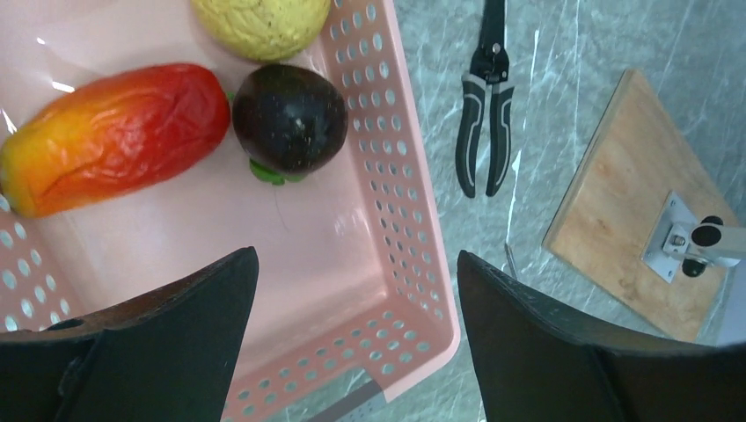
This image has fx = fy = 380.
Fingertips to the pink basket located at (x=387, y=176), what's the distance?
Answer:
About 109 mm.
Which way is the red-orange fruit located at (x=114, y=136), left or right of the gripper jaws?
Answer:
Left.
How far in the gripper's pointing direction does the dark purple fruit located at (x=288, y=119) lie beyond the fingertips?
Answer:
About 82 mm.
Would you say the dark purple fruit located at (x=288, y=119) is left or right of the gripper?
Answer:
Left.
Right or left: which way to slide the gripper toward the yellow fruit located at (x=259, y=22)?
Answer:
Left.
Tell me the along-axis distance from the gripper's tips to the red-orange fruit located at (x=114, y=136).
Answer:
About 53 mm.
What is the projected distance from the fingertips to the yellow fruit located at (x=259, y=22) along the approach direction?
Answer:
About 100 mm.
